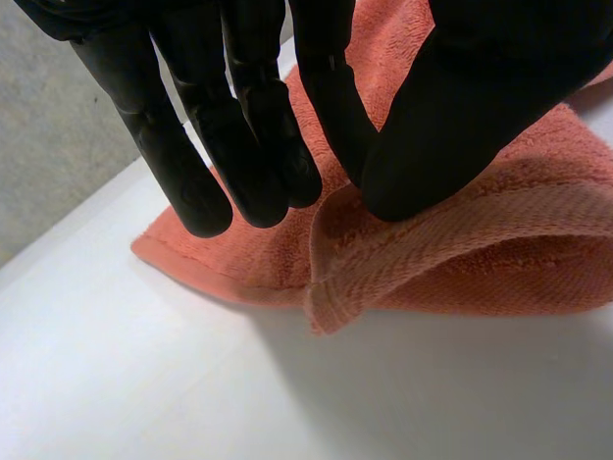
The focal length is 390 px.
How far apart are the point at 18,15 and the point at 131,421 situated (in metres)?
0.580

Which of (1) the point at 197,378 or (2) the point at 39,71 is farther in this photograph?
(2) the point at 39,71

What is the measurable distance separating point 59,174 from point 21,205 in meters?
0.072

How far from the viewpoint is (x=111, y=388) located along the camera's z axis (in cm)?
19.0

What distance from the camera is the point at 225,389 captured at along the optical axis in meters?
0.148

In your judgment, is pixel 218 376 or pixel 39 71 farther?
pixel 39 71

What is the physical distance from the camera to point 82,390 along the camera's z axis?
20.2cm

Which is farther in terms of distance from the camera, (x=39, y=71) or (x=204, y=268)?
(x=39, y=71)

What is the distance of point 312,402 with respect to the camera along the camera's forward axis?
0.125 m

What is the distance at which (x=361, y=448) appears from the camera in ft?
0.354

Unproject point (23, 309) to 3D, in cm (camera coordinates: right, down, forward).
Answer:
(-26.8, 7.5, 36.2)

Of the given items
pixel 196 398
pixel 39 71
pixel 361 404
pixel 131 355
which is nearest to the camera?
pixel 361 404

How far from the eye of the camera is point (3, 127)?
53.4 centimetres

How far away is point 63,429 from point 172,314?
7.4 centimetres

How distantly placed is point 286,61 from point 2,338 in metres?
0.451

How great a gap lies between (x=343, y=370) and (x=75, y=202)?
2.006ft

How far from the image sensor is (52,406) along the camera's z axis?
0.208m

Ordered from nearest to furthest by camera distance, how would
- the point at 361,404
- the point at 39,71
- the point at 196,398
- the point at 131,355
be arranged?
the point at 361,404
the point at 196,398
the point at 131,355
the point at 39,71

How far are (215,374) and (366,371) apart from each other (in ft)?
0.220

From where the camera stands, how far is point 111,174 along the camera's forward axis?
0.608 m

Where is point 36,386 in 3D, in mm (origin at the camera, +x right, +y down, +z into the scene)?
(-165, 96, 234)

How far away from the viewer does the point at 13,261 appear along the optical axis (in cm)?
56.1

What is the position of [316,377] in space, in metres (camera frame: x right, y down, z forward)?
(0.003, 0.050, 0.130)
